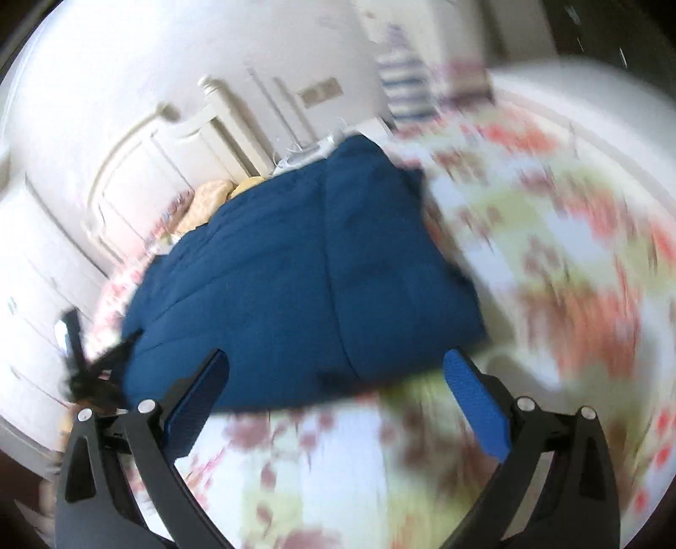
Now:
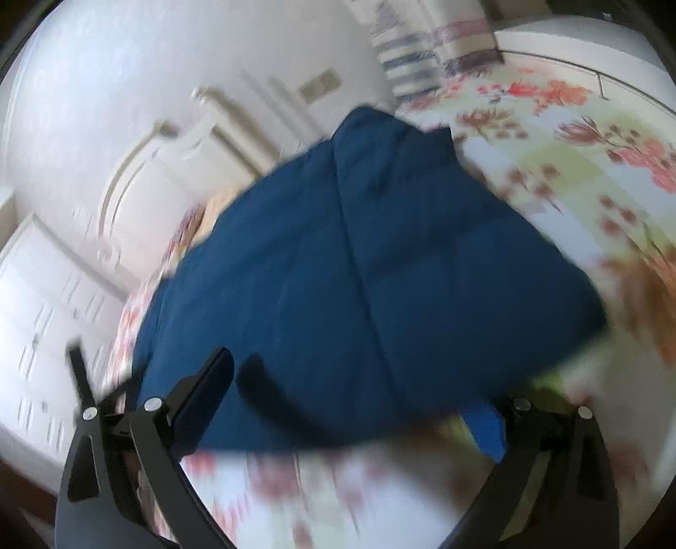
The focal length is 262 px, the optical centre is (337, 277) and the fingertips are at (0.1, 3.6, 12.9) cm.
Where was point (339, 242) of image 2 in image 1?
[316, 260]
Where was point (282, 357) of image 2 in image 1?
[266, 343]
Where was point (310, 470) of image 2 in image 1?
[278, 418]
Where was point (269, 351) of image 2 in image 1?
[255, 338]
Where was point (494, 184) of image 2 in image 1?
[445, 219]
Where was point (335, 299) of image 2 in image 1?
[309, 299]
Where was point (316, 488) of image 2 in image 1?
[282, 432]
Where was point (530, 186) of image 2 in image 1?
[474, 226]
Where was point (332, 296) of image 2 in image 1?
[307, 297]
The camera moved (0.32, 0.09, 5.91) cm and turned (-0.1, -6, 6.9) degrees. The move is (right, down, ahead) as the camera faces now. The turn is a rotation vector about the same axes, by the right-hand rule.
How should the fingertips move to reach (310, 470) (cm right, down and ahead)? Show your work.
Same point in image 1: (278, 418)
Lens distortion: too large to triangulate
Estimated depth ≈ 12.4 cm
Right of the camera ≈ -1.6 cm
Down from the camera ≈ 11.5 cm
From the fingertips = (right, down, depth) − fingertips = (-1.6, 11.5, 12.4) − (0.1, 3.6, 12.9) = (-1.7, 7.9, -0.5) cm
Is that point where the fingertips would close? no
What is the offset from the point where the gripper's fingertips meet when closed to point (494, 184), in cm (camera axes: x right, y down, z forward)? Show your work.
Same point in image 1: (445, 219)
Lens distortion: too large to triangulate
Estimated depth ≈ 15.7 cm
Right of the camera ≈ 11.5 cm
Down from the camera ≈ -6.8 cm
From the fingertips = (right, down, depth) − fingertips = (11.5, -6.8, 15.7) − (0.1, 3.6, 12.9) = (11.4, -10.4, 2.8) cm
Is that point where the fingertips would close? no
